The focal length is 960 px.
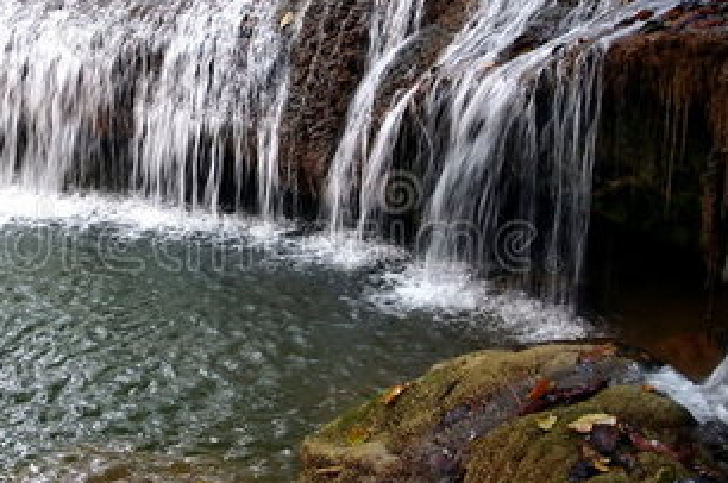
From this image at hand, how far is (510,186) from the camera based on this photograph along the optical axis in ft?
21.8

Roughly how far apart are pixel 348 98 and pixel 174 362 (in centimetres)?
306

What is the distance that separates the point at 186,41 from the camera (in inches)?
345

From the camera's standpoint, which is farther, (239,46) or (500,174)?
(239,46)

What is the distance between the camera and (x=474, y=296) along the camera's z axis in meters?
6.60

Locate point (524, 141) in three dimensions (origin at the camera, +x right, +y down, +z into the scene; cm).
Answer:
(105, -66, 643)

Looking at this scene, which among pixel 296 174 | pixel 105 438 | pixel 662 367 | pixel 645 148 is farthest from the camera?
pixel 296 174

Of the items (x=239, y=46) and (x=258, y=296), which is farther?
(x=239, y=46)

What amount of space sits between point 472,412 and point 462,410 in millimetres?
49

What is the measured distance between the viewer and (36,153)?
9.40m

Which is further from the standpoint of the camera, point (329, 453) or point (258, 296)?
point (258, 296)

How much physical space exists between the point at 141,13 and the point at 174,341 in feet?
14.1

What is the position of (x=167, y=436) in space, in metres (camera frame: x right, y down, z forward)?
(-1.04, 1.03, 5.03)

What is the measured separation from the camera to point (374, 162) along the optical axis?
738 centimetres

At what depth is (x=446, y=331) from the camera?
612 centimetres

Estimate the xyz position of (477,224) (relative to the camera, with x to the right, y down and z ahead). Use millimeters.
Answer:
(781, -119, 6824)

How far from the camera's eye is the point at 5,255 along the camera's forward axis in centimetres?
747

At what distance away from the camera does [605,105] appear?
6.01 m

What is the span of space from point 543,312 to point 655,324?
68cm

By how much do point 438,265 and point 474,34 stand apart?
74.2 inches

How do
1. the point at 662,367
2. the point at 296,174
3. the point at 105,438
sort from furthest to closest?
the point at 296,174 → the point at 105,438 → the point at 662,367

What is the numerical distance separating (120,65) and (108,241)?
2064 millimetres

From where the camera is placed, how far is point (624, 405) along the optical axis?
3.39 m
